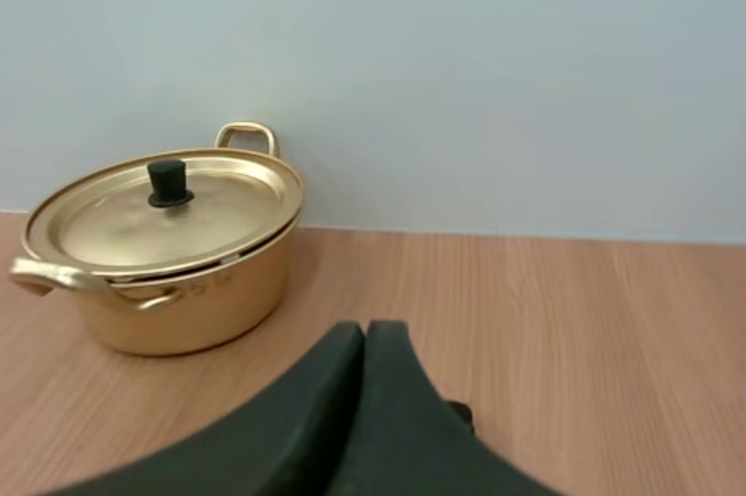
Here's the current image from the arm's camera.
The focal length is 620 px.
[request] The pot near <167, 245> less wide than 10 inches?
[reply] Yep
